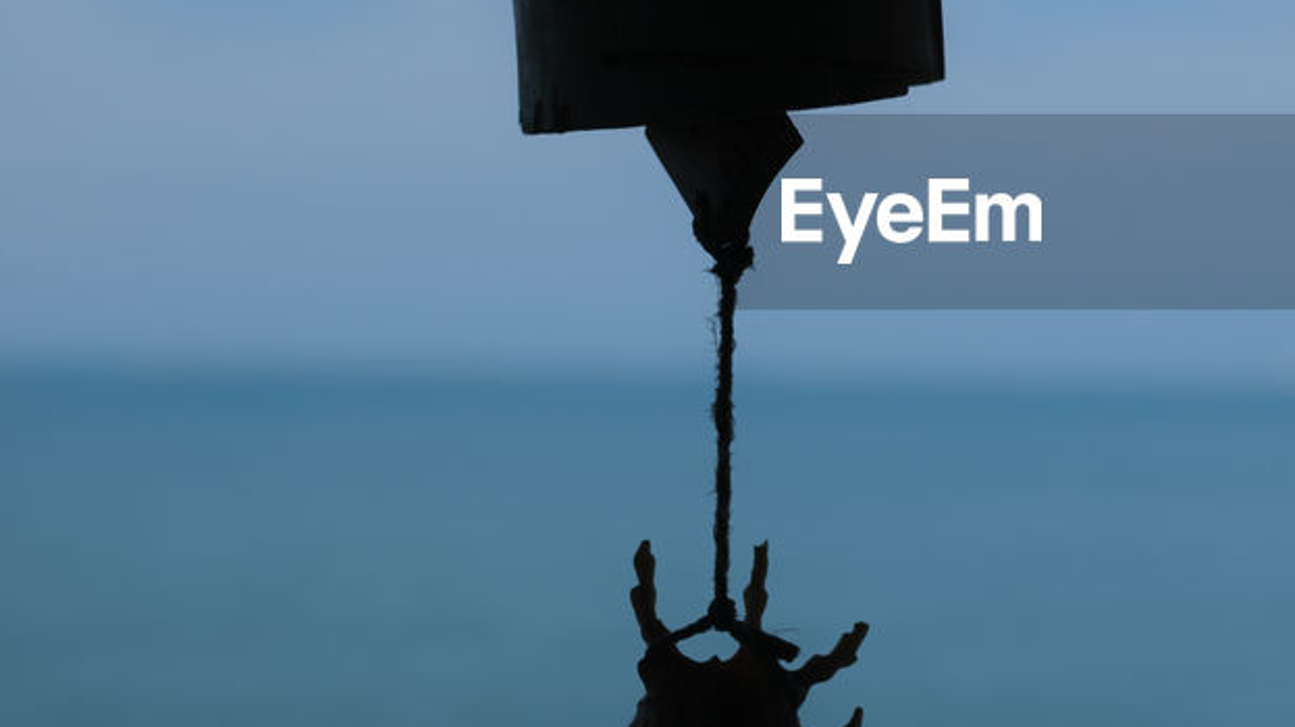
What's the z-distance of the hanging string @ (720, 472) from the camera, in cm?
84.8 cm
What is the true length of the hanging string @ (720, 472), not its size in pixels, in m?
0.098 m
